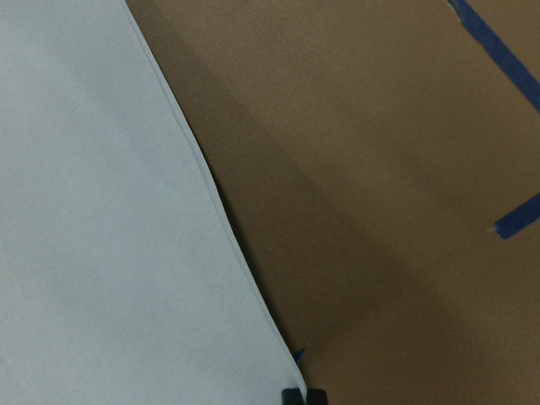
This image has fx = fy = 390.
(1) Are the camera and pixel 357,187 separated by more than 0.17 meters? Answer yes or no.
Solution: yes
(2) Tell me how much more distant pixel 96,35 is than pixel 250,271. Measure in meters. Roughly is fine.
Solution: 0.04
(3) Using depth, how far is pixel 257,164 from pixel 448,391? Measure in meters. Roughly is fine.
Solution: 0.16
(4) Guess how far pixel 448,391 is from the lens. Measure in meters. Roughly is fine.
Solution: 0.20
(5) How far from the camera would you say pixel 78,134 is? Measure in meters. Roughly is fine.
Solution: 0.26
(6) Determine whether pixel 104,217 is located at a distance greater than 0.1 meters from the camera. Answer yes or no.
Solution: yes
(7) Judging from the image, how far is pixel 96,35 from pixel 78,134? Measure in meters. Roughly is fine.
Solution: 0.07
